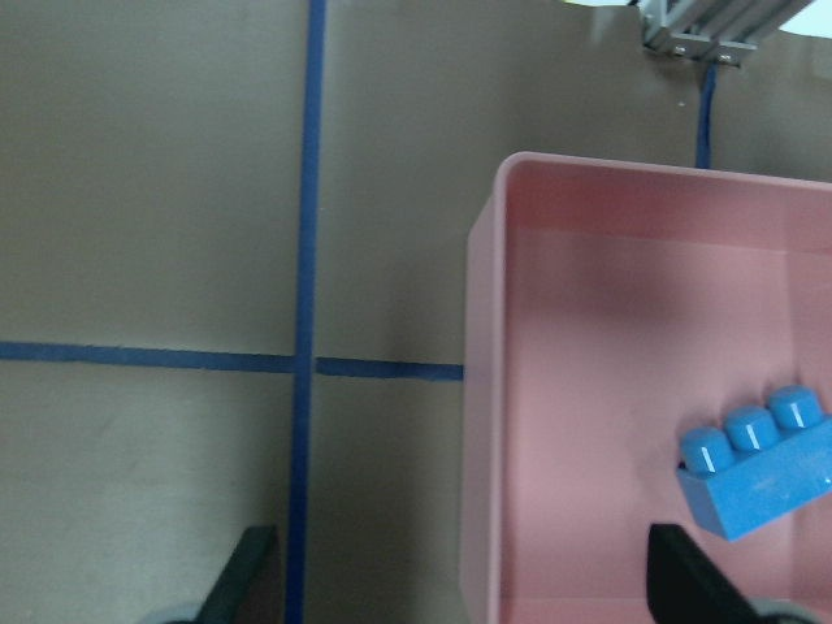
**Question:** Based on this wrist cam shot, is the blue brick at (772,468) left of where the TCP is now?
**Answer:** nope

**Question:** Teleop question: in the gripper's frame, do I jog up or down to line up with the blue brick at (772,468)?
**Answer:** down

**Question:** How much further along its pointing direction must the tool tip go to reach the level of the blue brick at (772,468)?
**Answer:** approx. 179 mm

